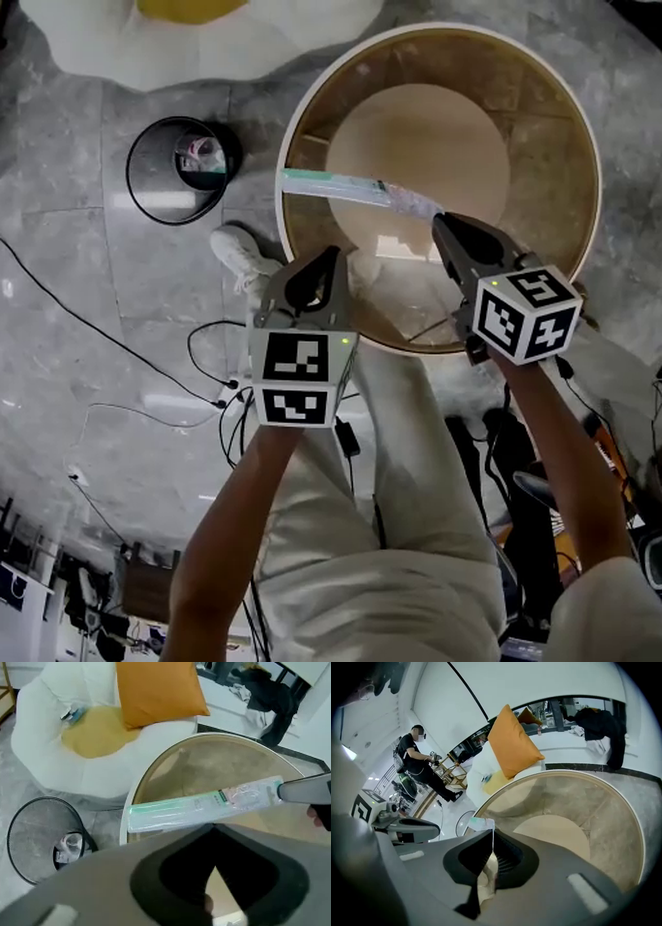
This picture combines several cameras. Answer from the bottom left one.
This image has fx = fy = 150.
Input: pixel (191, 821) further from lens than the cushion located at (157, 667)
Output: no
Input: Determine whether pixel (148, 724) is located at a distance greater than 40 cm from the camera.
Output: yes
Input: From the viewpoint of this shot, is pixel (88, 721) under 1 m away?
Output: yes
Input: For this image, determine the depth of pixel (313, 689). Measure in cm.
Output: 64.2 cm from the camera.
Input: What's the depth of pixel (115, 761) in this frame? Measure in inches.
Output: It's roughly 23.7 in from the lens.
